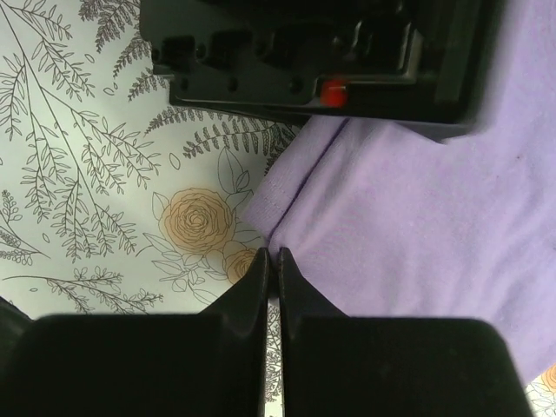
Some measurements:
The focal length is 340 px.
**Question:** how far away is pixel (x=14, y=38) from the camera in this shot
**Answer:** 15.9cm

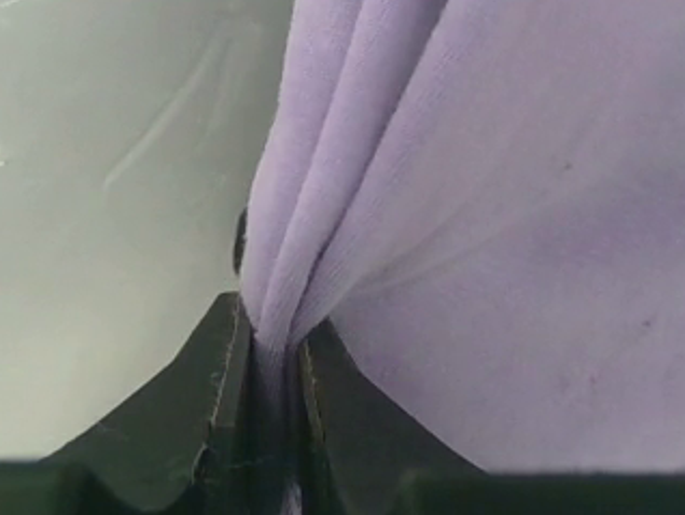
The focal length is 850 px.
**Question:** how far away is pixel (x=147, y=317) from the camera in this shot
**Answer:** 38.7cm

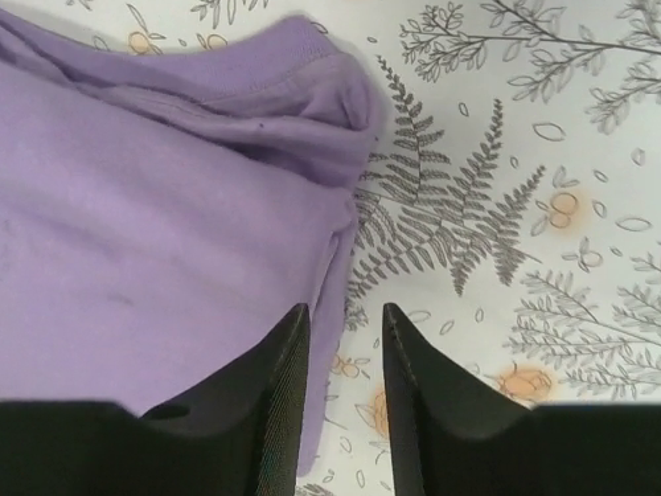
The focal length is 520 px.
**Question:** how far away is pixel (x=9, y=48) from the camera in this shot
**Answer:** 22.0cm

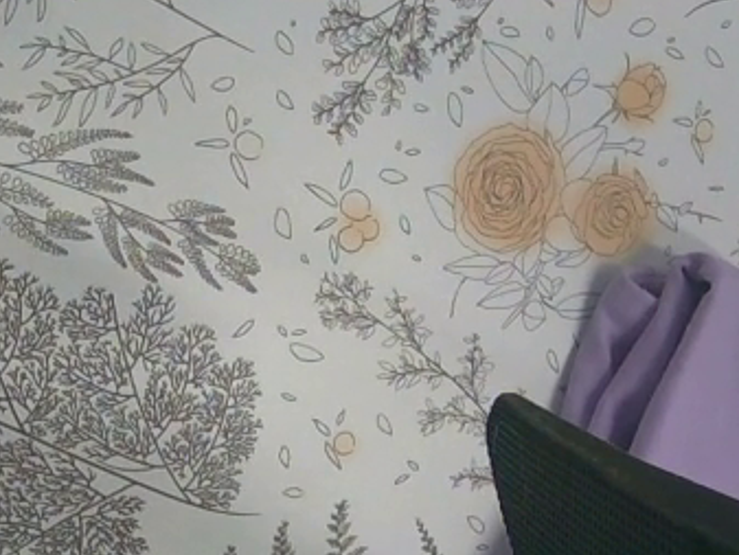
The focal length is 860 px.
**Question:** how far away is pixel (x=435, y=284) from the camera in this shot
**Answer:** 26.8cm

